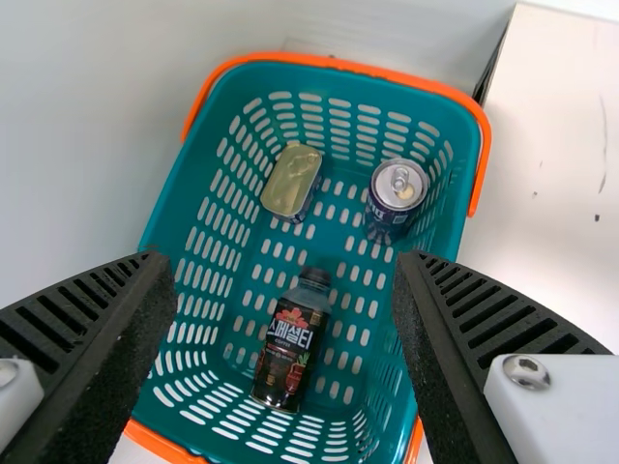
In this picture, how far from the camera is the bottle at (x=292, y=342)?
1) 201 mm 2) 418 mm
2) 418 mm
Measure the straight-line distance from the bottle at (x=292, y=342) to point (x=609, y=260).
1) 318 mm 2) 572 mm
1) 318 mm
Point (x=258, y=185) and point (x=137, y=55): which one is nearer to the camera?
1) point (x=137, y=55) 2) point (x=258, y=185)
1) point (x=137, y=55)
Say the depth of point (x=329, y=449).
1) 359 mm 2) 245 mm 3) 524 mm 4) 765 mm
1) 359 mm
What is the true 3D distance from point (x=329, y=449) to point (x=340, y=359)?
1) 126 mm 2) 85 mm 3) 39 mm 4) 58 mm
1) 126 mm
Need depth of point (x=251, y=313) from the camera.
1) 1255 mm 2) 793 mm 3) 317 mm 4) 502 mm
4) 502 mm
